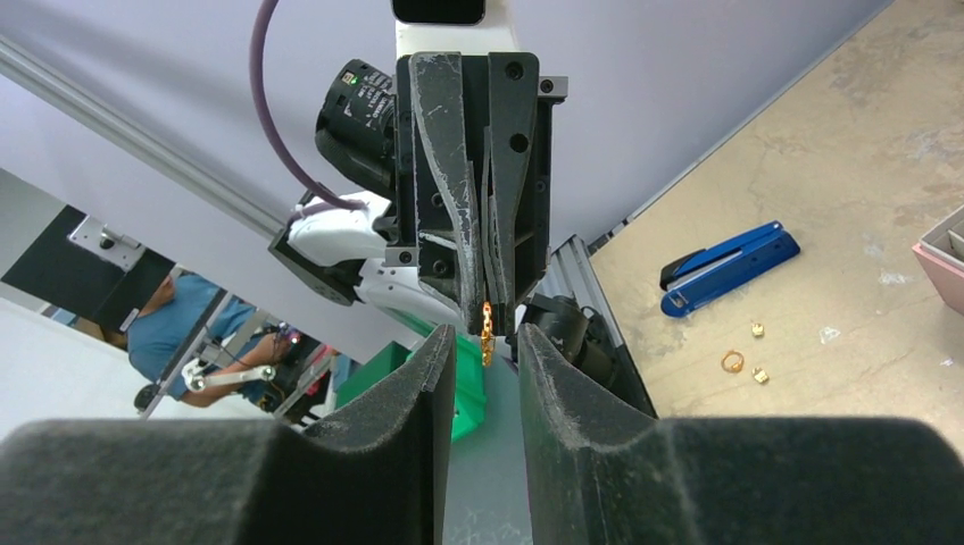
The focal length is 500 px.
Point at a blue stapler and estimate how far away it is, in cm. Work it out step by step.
Pixel: (711, 271)
Edge pixels: (663, 297), (785, 231)
Apparent size = √((785 − 663)² + (297 − 231)²) = 139 px
True size ≈ 14.0 cm
Depth = focal length × true size / apparent size = 500 × 14.0 / 139 = 50.4 cm
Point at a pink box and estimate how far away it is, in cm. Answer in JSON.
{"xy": [941, 277], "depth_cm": 34.9}
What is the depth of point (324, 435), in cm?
6.8
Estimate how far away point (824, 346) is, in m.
0.44
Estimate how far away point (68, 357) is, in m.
2.21
